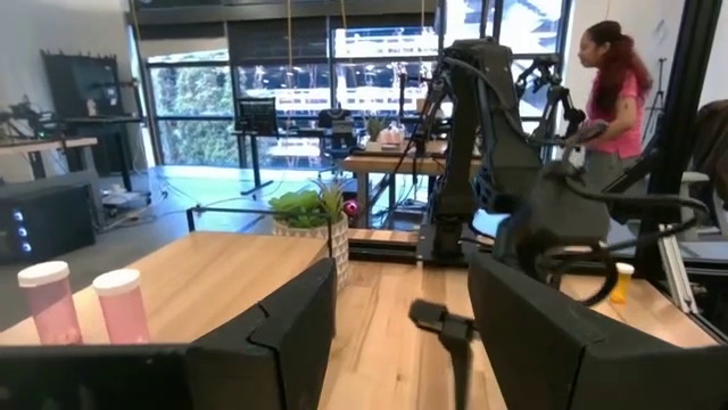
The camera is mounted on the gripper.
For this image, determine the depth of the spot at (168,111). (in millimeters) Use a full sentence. The spot at (168,111) lies at roughly 4581 mm from the camera.
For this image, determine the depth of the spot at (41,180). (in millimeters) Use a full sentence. The spot at (41,180) lies at roughly 2871 mm from the camera.
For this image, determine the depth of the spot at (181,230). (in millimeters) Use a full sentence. The spot at (181,230) lies at roughly 3139 mm from the camera.
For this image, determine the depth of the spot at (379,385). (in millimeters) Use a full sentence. The spot at (379,385) lies at roughly 431 mm from the camera.
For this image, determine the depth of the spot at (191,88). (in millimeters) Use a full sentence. The spot at (191,88) lies at roughly 4483 mm from the camera.
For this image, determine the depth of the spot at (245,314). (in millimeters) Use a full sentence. The spot at (245,314) lies at roughly 70 mm from the camera.
